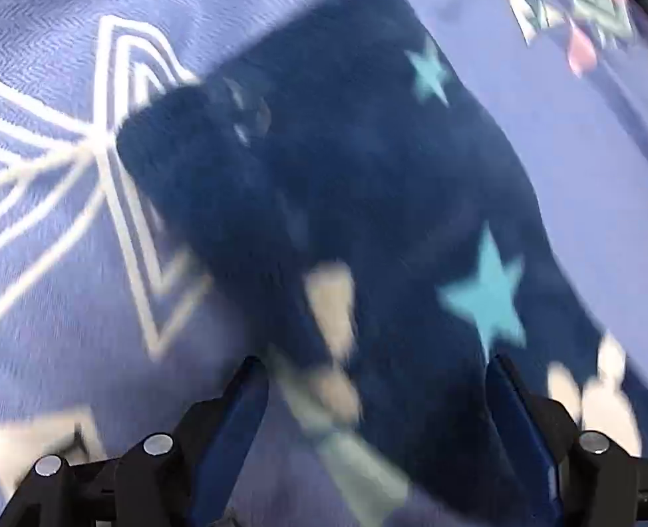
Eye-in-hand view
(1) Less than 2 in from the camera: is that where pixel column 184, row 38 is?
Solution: no
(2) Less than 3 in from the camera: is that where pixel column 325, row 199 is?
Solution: no
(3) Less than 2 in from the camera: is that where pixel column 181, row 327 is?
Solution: no
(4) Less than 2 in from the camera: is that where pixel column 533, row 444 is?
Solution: no
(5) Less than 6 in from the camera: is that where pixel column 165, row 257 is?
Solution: yes
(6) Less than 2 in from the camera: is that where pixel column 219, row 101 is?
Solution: no
